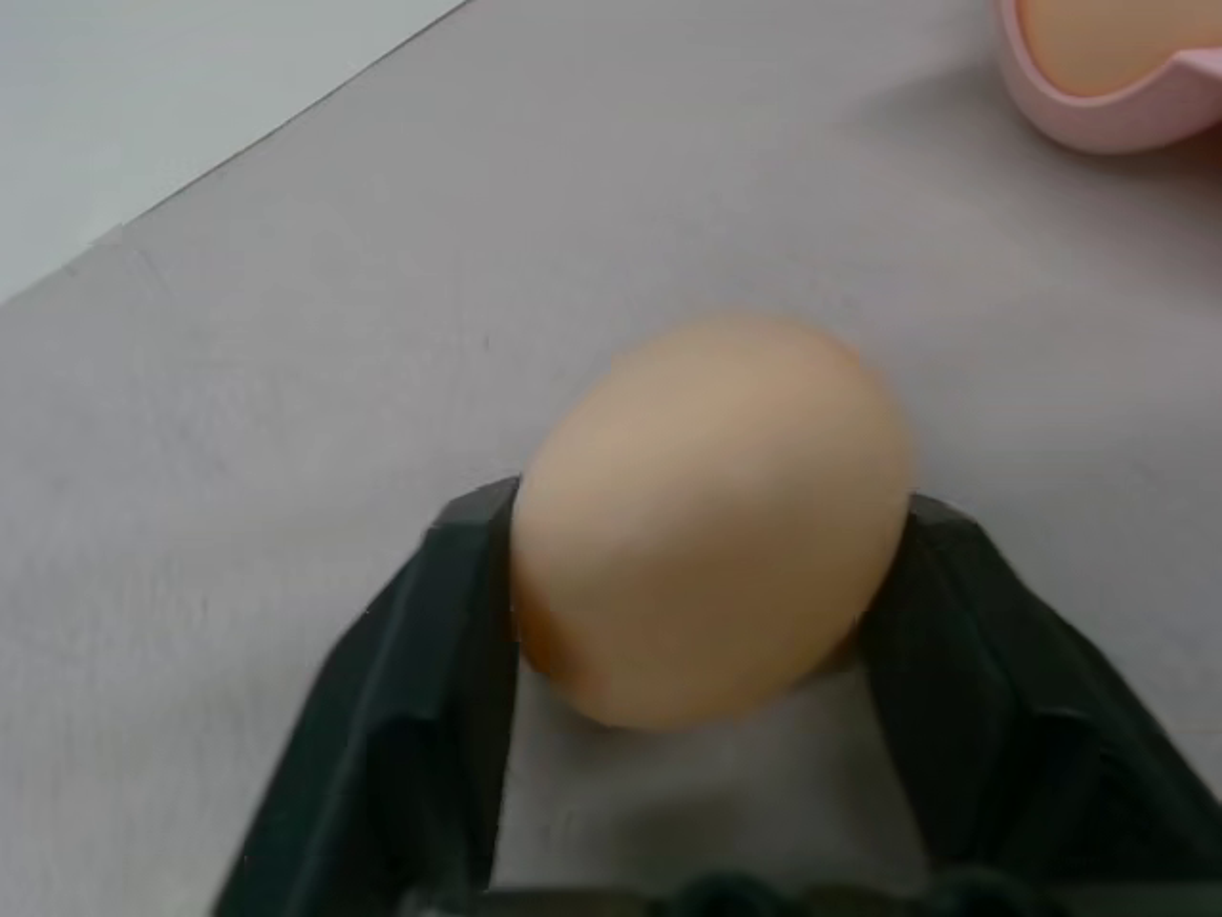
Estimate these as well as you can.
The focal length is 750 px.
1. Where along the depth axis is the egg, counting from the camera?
7.3 centimetres
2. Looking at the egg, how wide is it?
5.0 centimetres
